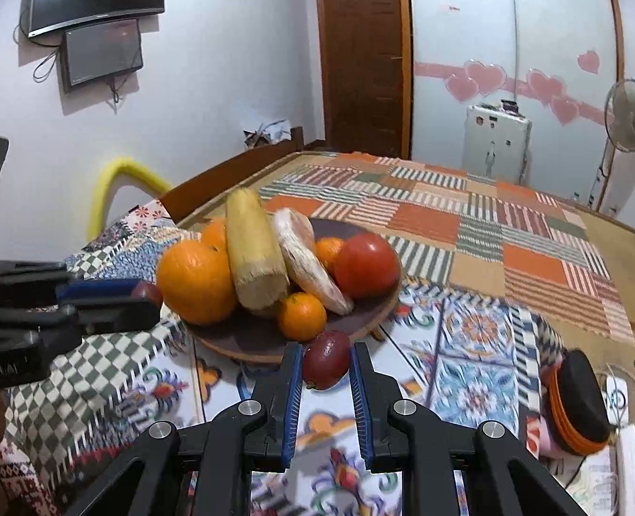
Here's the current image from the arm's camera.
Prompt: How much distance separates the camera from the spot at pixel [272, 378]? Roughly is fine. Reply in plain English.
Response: Relative to the camera, the spot at pixel [272, 378] sits at a depth of 91 millimeters.

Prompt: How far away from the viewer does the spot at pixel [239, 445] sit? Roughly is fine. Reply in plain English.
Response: The estimated depth of the spot at pixel [239, 445] from the camera is 60 millimeters.

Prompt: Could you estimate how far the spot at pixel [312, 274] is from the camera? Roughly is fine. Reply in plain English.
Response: In camera coordinates, the spot at pixel [312, 274] has a depth of 206 millimeters.

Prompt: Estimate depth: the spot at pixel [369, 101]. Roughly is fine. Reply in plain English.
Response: The spot at pixel [369, 101] appears at a camera distance of 2371 millimeters.

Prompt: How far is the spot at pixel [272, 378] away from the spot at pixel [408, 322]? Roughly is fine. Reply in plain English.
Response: distance from the spot at pixel [272, 378] to the spot at pixel [408, 322] is roughly 159 millimeters

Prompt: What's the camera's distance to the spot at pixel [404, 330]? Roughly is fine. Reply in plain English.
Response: The spot at pixel [404, 330] sits 215 millimeters from the camera.

